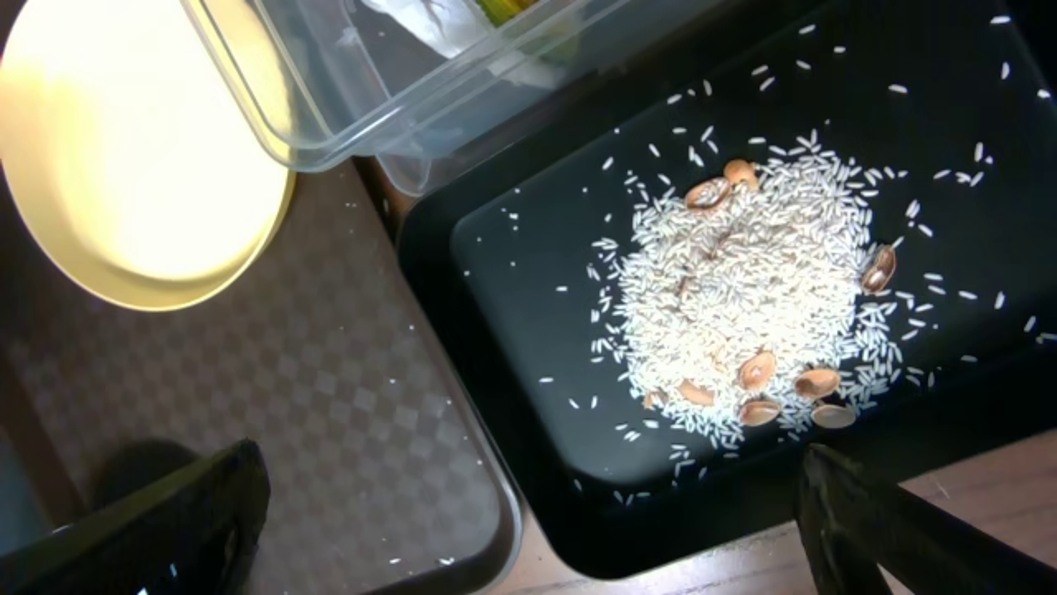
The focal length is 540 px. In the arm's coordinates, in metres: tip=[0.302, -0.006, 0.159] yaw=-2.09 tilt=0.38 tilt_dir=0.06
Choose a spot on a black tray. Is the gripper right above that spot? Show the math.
Black tray: pixel (516, 331)
Where the gripper would land: (599, 330)
Gap right in the image ≈ -0.042 m
Gap up in the image ≈ -0.002 m
Image right, in the arm's axes = (cos(yaw), sin(yaw)) = (cos(-2.09), sin(-2.09)) = (-0.496, -0.868)
Image up, in the arm's axes = (-sin(yaw), cos(yaw)) = (0.868, -0.496)
Move = gap right × image right + gap up × image up = -0.042 × (-0.496, -0.868) + (-0.002) × (0.868, -0.496) = (0.019, 0.037) m
Goal = tip + move = (0.302, -0.006) + (0.019, 0.037) = (0.321, 0.031) m
Distance to move = √(0.019² + 0.037²) = 0.042 m
Lined up (within 0.02 m)? 0.042 ≥ 0.02, so no
